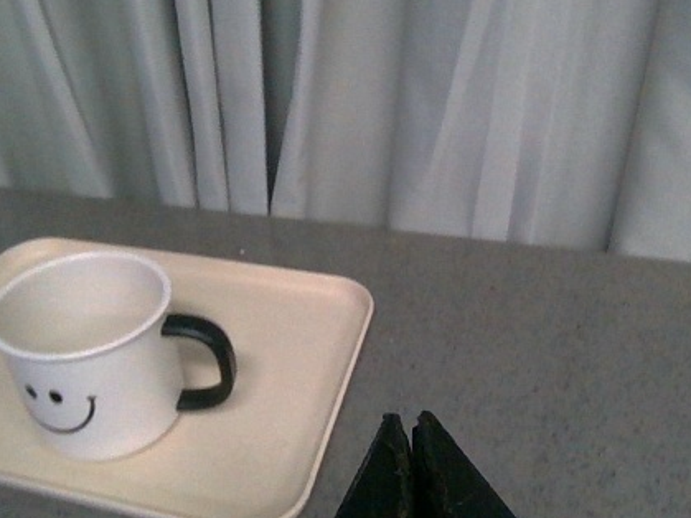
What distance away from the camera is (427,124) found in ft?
1.67

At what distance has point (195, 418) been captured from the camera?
393 millimetres

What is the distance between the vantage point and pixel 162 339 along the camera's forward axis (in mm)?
347

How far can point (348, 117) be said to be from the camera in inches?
21.55

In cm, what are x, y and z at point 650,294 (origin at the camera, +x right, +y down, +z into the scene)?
(23.4, 2.7, 49.6)

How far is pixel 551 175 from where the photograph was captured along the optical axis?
1.732 ft

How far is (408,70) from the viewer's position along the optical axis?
19.57 inches

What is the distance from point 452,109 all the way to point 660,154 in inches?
6.15

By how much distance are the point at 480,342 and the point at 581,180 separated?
0.588ft

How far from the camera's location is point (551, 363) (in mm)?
432

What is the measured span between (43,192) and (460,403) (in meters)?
0.48

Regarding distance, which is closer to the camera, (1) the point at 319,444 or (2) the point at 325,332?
(1) the point at 319,444

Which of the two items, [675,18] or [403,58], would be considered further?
[403,58]

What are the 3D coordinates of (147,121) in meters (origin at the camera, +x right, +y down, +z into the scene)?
(-0.173, -0.120, 0.583)

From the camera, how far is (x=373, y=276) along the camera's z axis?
52.3 cm

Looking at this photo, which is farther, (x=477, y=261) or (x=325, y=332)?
(x=477, y=261)

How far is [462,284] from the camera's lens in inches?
20.18

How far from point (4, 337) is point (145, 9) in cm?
29.8

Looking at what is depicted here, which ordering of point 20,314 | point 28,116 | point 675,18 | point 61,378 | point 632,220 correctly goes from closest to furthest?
point 61,378 < point 20,314 < point 675,18 < point 632,220 < point 28,116

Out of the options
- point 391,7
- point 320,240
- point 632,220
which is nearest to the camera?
point 391,7

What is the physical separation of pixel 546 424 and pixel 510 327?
94 millimetres

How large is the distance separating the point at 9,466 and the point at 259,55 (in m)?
0.34

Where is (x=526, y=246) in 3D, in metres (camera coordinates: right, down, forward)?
(0.155, -0.010, 0.558)
